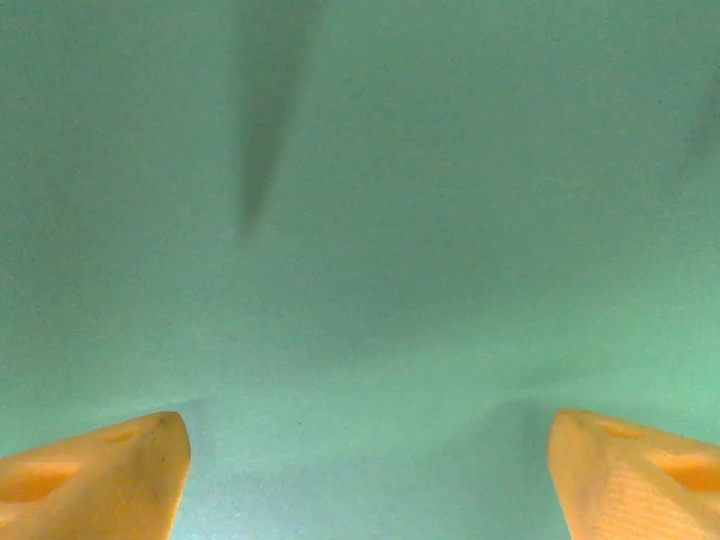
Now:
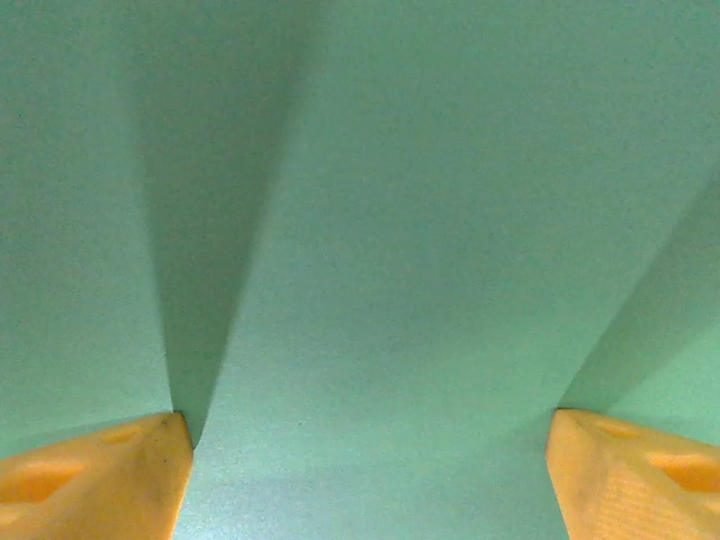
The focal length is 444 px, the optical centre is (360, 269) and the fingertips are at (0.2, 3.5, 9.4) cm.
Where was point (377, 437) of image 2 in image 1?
[369, 426]
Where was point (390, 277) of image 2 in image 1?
[384, 271]
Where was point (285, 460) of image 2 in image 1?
[283, 454]
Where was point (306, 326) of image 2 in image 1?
[301, 321]
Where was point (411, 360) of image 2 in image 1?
[399, 350]
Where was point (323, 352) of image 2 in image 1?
[318, 345]
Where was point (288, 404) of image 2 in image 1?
[285, 398]
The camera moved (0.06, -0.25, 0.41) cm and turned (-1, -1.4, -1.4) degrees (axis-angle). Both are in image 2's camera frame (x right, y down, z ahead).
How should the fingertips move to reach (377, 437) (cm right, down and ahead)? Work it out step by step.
Match in image 1: (369, 426)
Lens distortion: small
With the camera's turn undone = (369, 426) rotated by (1, 1.4, 1.4) degrees = (376, 418)
Shift in y = 418 − 437 = -19 px
Pixels from centre = 418 − 269 = 149 px
Depth = (focal length × move down − pixels from centre × move ahead) ÷ shift = (444 × (-0.25) − 149 × 0.41) ÷ (-19) = (-111 − 61.09) ÷ (-19) = -172.09 ÷ (-19) = 9.1 cm
Right of the camera = (x − centre x) × depth ÷ focal length = (377 − 360) × 9.1 ÷ 444 = 0.3 cm
Down from the camera = (y − centre y) × depth ÷ focal length = (437 − 269) × 9.1 ÷ 444 = 3.4 cm
From the fingertips = (right, down, depth) − fingertips = (0.3, 3.4, 9.1) − (0.2, 3.5, 9.4) = (0.1, -0.1, -0.3) cm
Between the fingers? yes
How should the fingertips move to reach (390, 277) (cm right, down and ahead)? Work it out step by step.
Match in image 1: (384, 271)
Lens distortion: small
With the camera's turn undone = (384, 271) rotated by (1, 1.4, 1.4) degrees = (395, 264)
Shift in y = 264 − 277 = -13 px
Pixels from centre = 264 − 269 = -5 px
Depth = (focal length × move down − pixels from centre × move ahead) ÷ shift = (444 × (-0.25) − (-5) × 0.41) ÷ (-13) = (-111 − (-2.05)) ÷ (-13) = -108.95 ÷ (-13) = 8.4 cm
Right of the camera = (x − centre x) × depth ÷ focal length = (390 − 360) × 8.4 ÷ 444 = 0.6 cm
Down from the camera = (y − centre y) × depth ÷ focal length = (277 − 269) × 8.4 ÷ 444 = 0.2 cm
From the fingertips = (right, down, depth) − fingertips = (0.6, 0.2, 8.4) − (0.2, 3.5, 9.4) = (0.4, -3.3, -1.0) cm
Between the fingers? no
